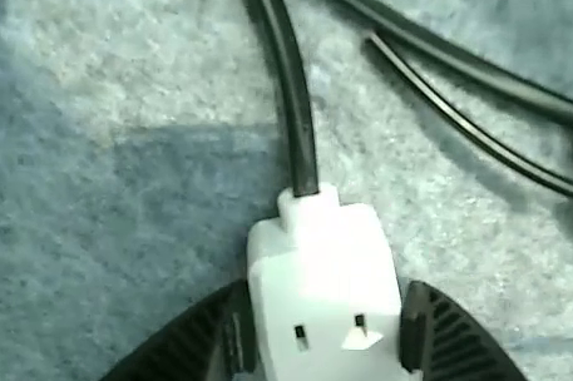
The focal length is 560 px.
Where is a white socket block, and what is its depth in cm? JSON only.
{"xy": [322, 280], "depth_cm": 10.7}
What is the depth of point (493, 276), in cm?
12.4
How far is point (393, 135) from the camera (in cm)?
11.1
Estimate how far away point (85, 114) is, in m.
0.113
